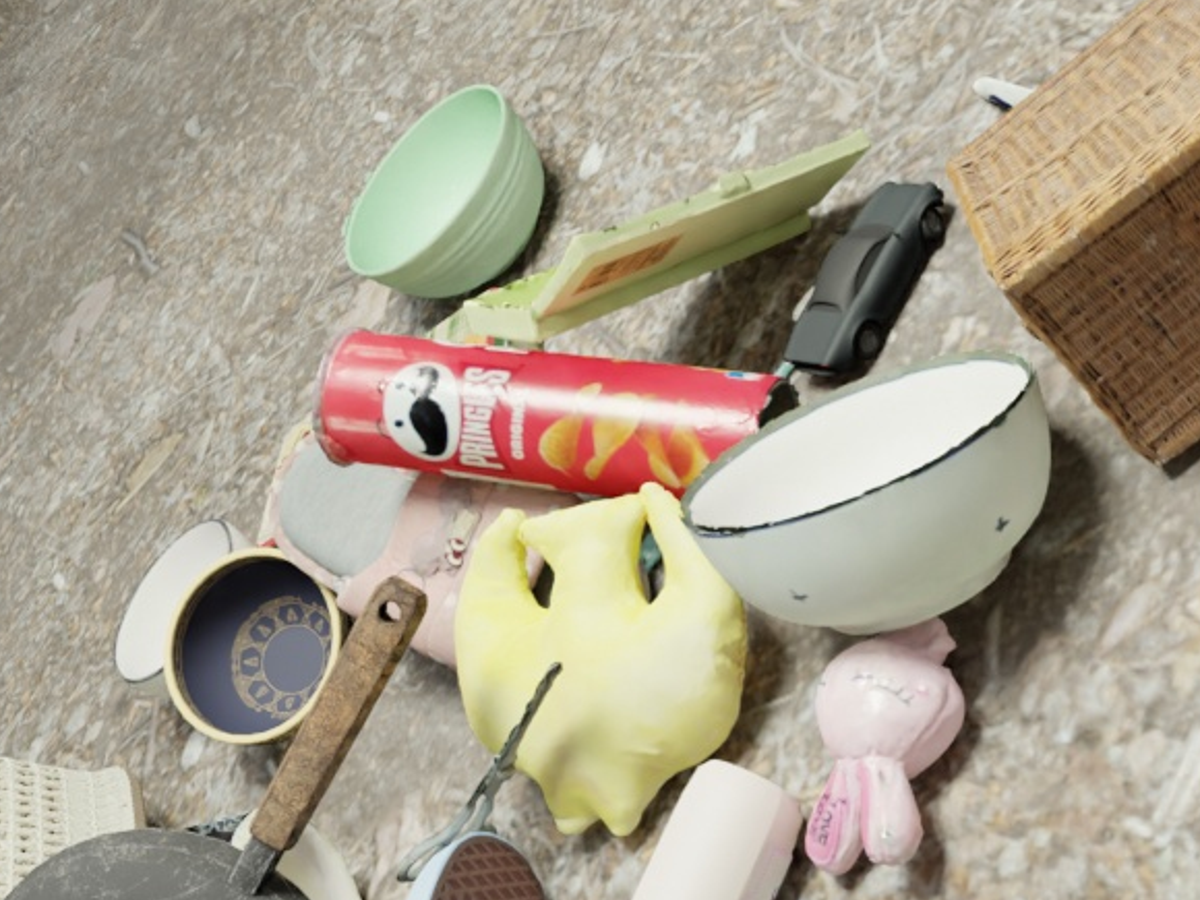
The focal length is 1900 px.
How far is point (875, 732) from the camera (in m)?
0.723
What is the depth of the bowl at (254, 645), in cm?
110.3
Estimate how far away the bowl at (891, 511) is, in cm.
77.3
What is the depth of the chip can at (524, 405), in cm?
92.6
